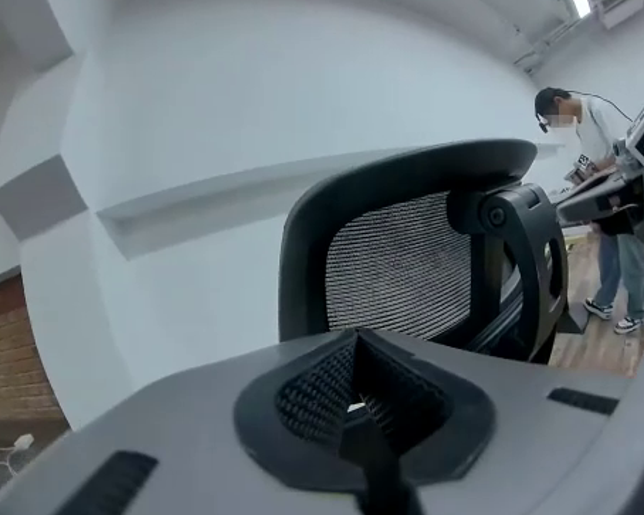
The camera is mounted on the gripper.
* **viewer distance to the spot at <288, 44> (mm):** 778
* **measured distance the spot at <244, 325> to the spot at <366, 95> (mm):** 1196
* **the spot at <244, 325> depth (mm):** 820
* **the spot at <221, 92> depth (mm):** 691
